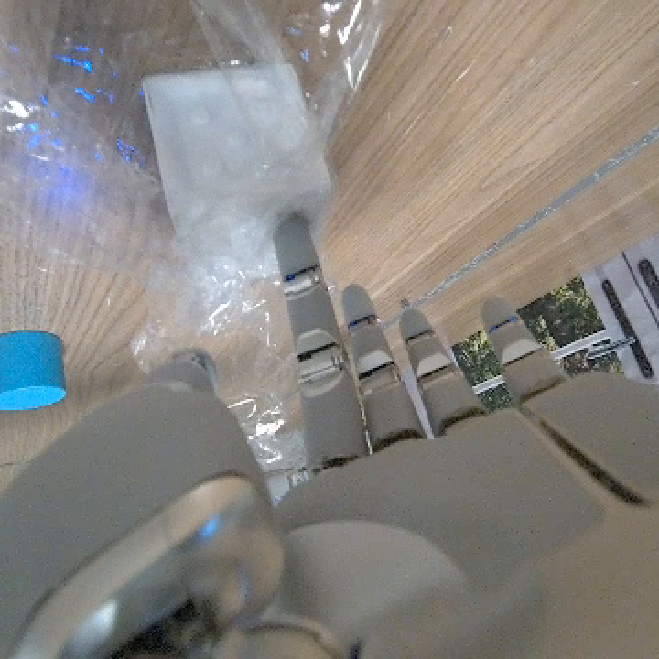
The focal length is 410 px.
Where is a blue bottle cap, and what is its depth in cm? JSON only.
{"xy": [24, 354], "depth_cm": 24.9}
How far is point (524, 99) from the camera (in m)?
0.21
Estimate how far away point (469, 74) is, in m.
0.18
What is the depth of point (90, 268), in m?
0.22
